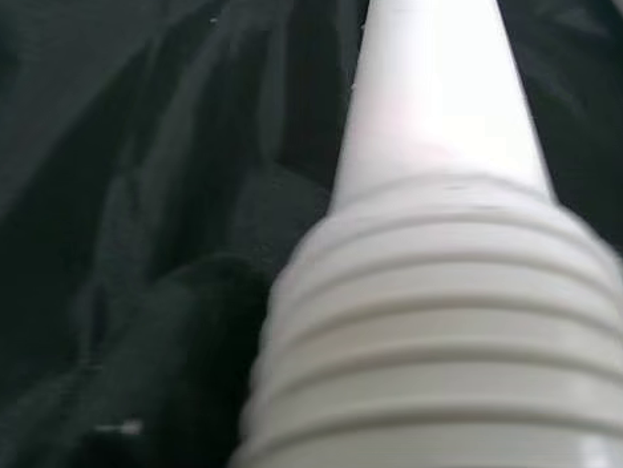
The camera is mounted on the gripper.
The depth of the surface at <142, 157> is 11.7 cm.
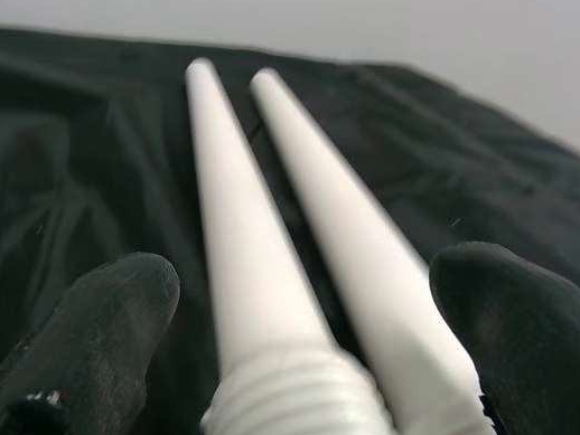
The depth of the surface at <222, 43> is 47.0 cm.
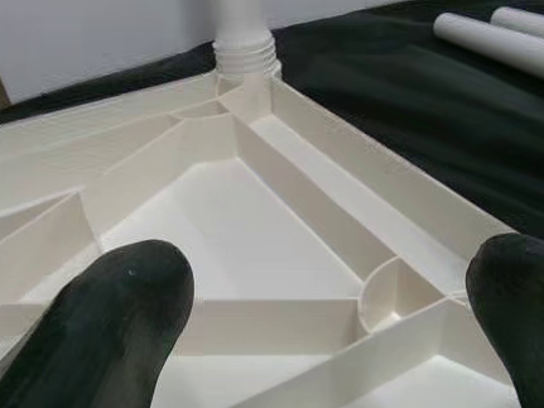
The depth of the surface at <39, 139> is 33.1 cm.
